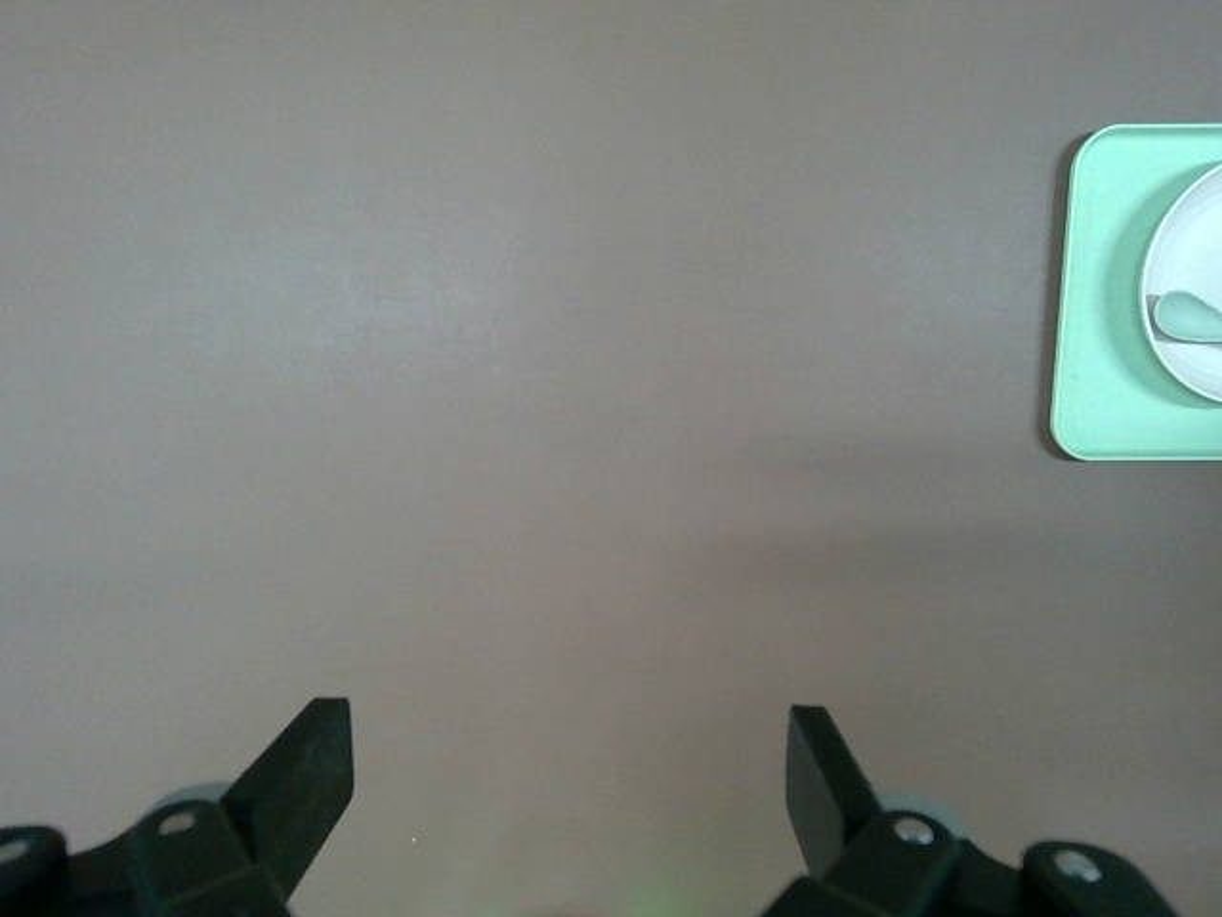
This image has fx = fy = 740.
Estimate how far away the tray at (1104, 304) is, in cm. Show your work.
Real size ~ 26.9 cm
Opposite edges: (1136, 125), (1136, 459)
Apparent size = 459 - 125 = 334 px
Depth = focal length * real size / apparent size = 740 * 26.9 / 334 = 59.6 cm
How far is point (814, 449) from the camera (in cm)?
62.5
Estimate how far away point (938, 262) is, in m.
0.603
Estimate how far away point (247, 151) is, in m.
0.590
